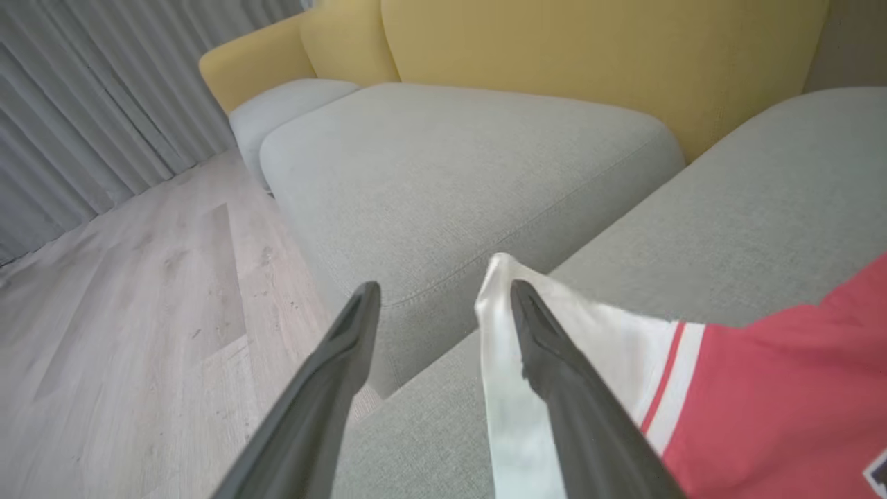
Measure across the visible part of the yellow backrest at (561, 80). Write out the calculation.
Actual size: about 108.4 cm
Opposite edges: (402, 80), (804, 80)
Size in the image = 804 - 402 = 402 px
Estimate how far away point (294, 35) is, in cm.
199.8
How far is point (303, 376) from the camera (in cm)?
7.0
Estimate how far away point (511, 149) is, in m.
0.489
